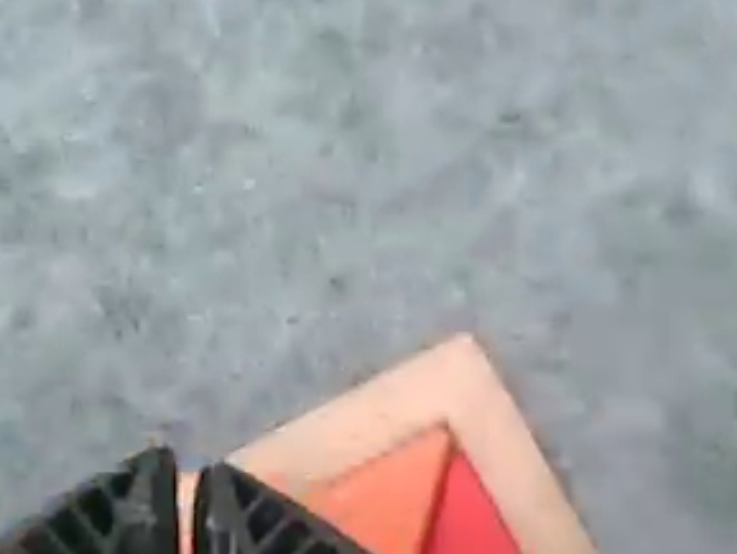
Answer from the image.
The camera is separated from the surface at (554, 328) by 182 mm.
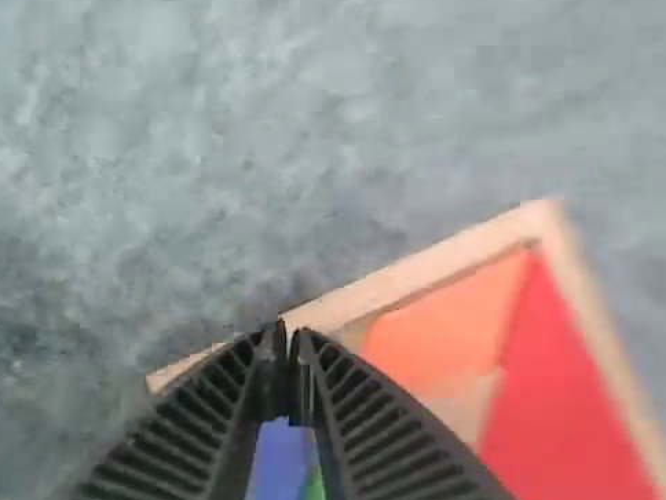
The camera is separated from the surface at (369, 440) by 96 mm.
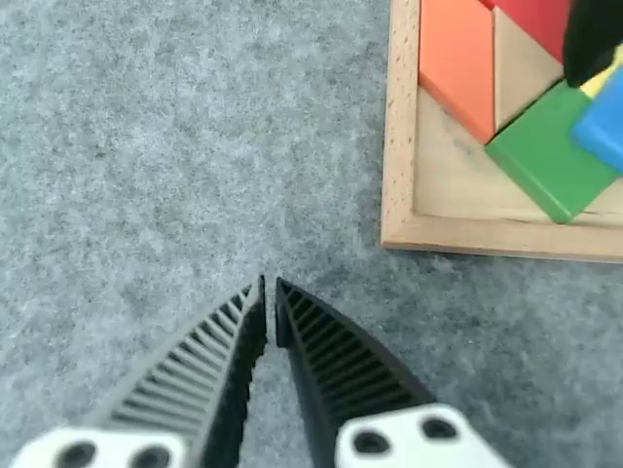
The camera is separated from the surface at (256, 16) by 155 mm.
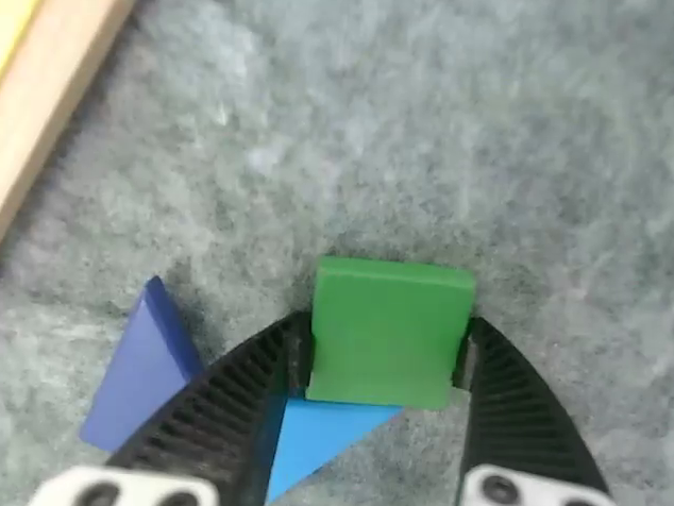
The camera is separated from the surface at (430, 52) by 99 mm.
